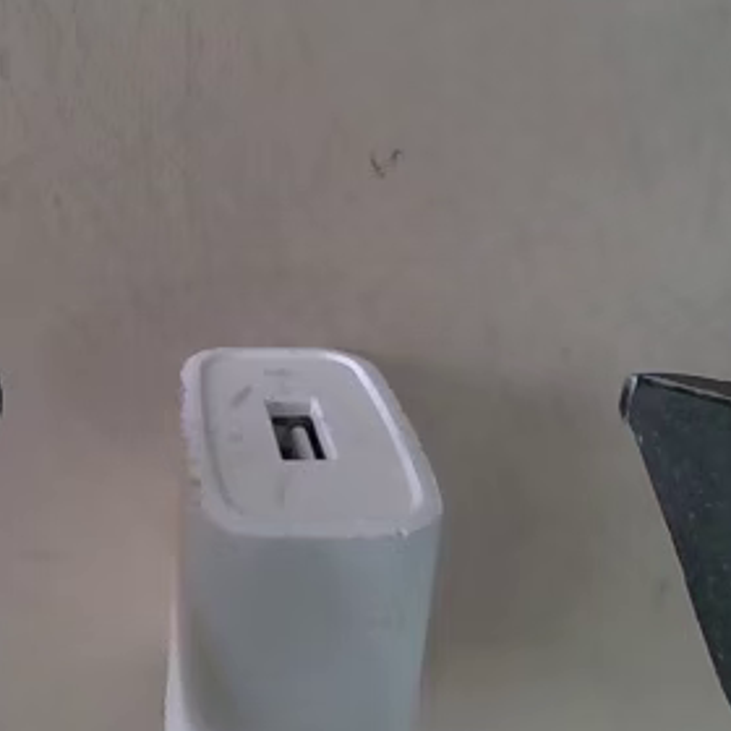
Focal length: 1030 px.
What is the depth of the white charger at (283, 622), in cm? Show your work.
Physical span ≈ 2.2 cm
Edge pixels: (176, 617), (424, 630)
Apparent span = √((424 − 176)² + (630 − 617)²) = 248 px
Depth = focal length × physical span ÷ apparent span = 1030 × 2.2 ÷ 248 = 9.1 cm
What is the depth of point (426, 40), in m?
0.120
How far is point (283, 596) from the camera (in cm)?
8.8
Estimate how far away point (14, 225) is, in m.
0.120
